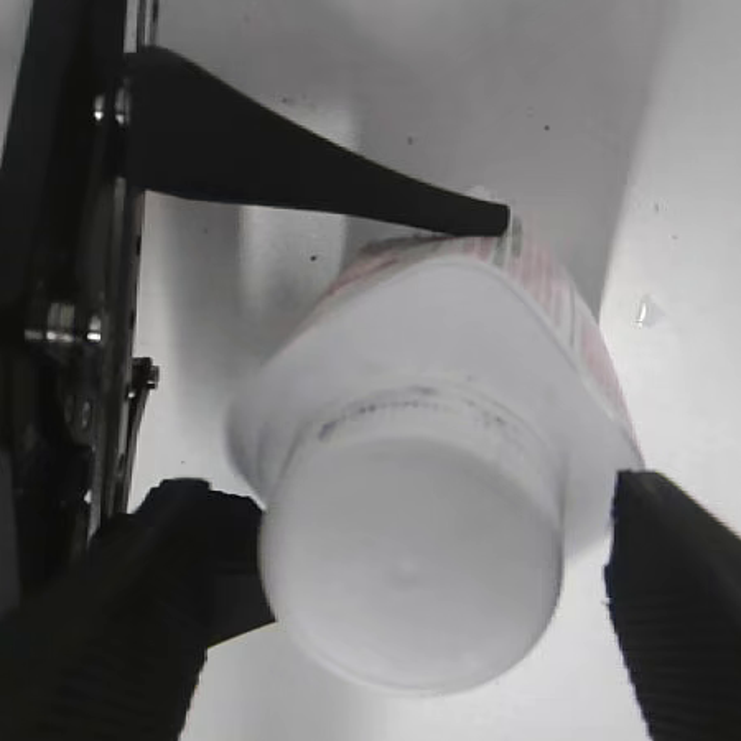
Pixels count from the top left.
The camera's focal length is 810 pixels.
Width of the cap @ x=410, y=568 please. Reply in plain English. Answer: The breadth of the cap @ x=410, y=568 is about 40 millimetres.
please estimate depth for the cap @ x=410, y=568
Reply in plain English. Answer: The distance between the lens and the cap @ x=410, y=568 is 106 millimetres.
